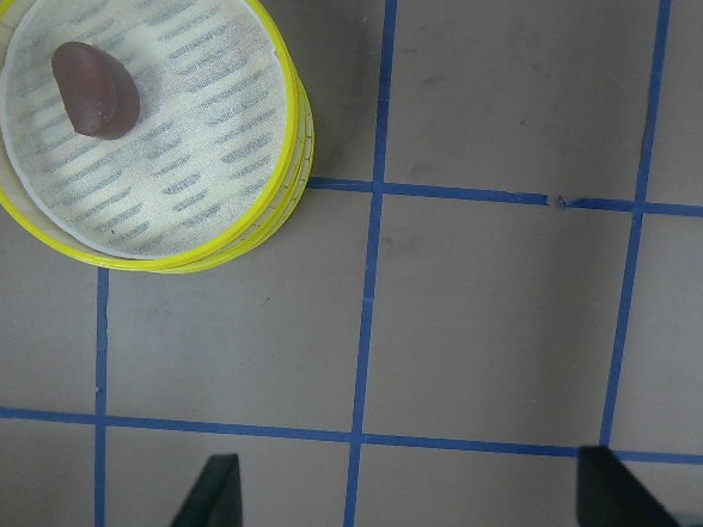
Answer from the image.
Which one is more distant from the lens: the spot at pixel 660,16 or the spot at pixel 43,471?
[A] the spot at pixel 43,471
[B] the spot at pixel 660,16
A
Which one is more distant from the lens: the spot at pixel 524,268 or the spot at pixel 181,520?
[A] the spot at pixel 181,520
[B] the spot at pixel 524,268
B
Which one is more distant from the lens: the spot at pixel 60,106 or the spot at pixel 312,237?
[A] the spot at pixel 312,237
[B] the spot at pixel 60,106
A
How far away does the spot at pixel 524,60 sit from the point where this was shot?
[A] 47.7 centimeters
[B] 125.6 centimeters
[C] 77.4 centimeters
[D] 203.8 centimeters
A
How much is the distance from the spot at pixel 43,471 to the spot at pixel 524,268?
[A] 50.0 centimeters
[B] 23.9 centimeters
A
